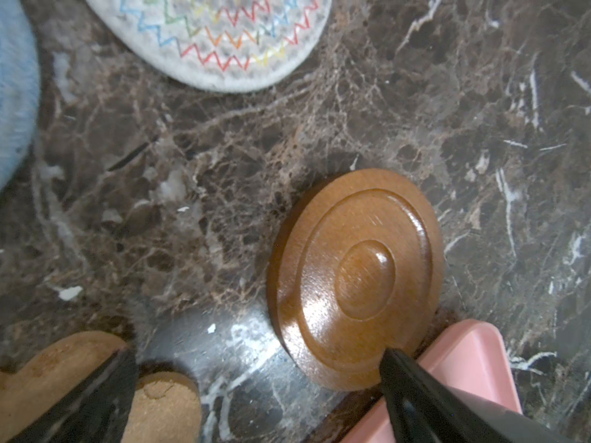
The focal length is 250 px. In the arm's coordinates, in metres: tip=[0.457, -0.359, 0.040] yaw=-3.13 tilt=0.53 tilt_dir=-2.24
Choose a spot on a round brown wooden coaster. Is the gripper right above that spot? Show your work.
Round brown wooden coaster: pixel (355, 274)
Spot straight below the gripper: (240, 334)
Error right in the image ≈ 0.061 m
Error up in the image ≈ 0.022 m
Image right, in the arm's axes = (cos(yaw), sin(yaw)) = (cos(-3.13), sin(-3.13)) = (-1.000, -0.012)
Image up, in the arm's axes = (-sin(yaw), cos(yaw)) = (0.012, -1.000)
Move = error right × image right + error up × image up = 0.061 × (-1.000, -0.012) + 0.022 × (0.012, -1.000) = (-0.061, -0.023) m
New position = tip + move = (0.457, -0.359) + (-0.061, -0.023) = (0.396, -0.382) m
Distance to move = √((-0.061)² + (-0.023)²) = 0.065 m
Lined up (within 0.02 m)? 0.065 ≥ 0.02, so no
